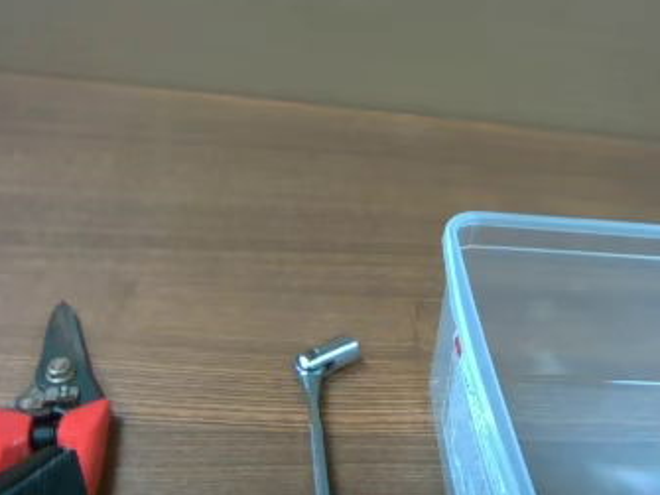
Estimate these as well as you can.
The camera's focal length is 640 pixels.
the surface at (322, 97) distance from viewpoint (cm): 61
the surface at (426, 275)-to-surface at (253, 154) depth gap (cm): 11
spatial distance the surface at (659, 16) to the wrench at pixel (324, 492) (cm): 52
